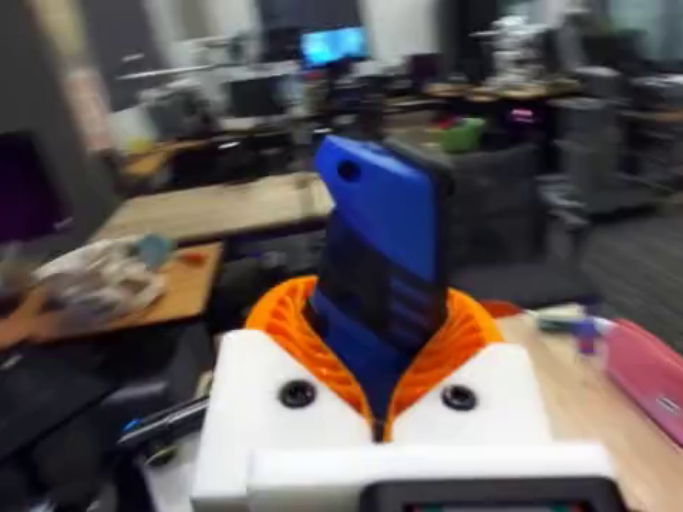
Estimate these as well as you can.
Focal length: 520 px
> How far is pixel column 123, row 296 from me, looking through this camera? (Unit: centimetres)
Looks like 140 centimetres.
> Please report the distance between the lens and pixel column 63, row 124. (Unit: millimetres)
Roughly 2515 millimetres from the viewpoint.
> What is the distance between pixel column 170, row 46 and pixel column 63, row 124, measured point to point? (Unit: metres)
2.56 metres or so.
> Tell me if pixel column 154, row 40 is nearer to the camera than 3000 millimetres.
no
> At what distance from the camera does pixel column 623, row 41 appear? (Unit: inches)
It's 155 inches away.
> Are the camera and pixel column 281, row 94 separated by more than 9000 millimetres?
no
